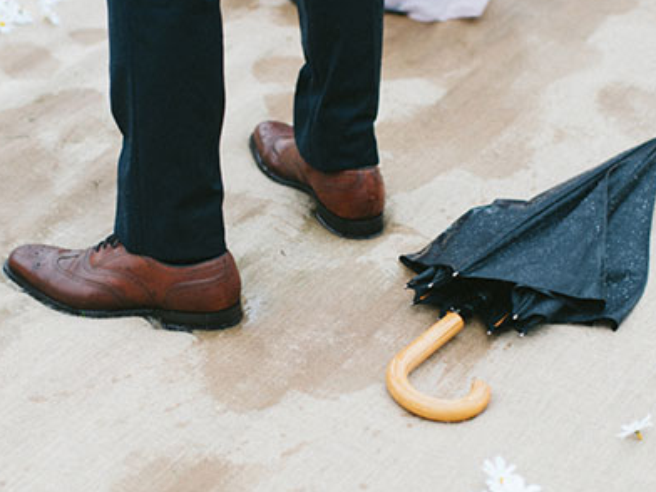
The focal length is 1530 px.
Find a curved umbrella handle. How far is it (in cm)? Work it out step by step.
Position in the image: (415, 360)
Edges: (417, 338), (452, 420)
Apparent span = sqrt((452 - 417)^2 + (420 - 338)^2) = 89 px
Real span ≈ 10.6 cm
Depth = focal length * real span / apparent span = 1530 * 10.6 / 89 = 182.2 cm
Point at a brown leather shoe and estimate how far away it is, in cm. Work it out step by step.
Position in the image: (129, 285)
Edges: (2, 266), (238, 300)
Apparent span = sqrt((238 - 2)^2 + (300 - 266)^2) = 238 px
Real span ≈ 29.7 cm
Depth = focal length * real span / apparent span = 1530 * 29.7 / 238 = 190.9 cm
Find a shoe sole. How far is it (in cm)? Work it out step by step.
Position in the image: (148, 313)
Edges: (2, 271), (235, 325)
Apparent span = sqrt((235 - 2)^2 + (325 - 271)^2) = 239 px
Real span ≈ 29.9 cm
Depth = focal length * real span / apparent span = 1530 * 29.9 / 239 = 191.4 cm
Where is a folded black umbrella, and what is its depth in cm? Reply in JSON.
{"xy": [536, 265], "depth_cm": 191.9}
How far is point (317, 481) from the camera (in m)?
1.727
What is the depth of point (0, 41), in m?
2.511
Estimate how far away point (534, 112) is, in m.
2.343
